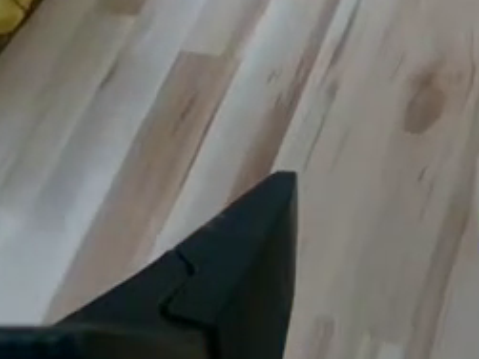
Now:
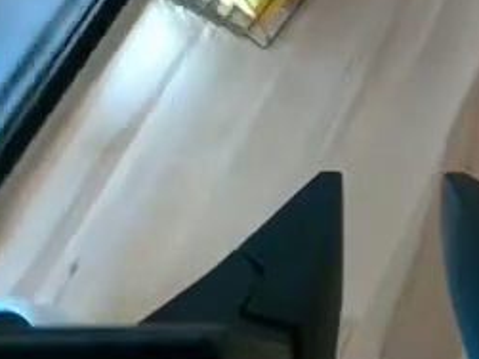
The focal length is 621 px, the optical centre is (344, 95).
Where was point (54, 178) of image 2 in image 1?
out of view
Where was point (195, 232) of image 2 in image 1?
out of view
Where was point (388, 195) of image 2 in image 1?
out of view
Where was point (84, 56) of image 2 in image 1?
out of view
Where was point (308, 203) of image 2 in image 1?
on the gripper
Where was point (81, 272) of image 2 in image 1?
out of view
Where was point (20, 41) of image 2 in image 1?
out of view
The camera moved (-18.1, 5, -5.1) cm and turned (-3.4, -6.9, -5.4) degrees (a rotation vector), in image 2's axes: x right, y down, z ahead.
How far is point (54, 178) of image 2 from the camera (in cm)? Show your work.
Same point in image 1: out of view, so can't triangulate
Depth ≈ 45.3 cm
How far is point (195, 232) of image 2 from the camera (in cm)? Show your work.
Same point in image 1: out of view, so can't triangulate
Depth ≈ 40.2 cm
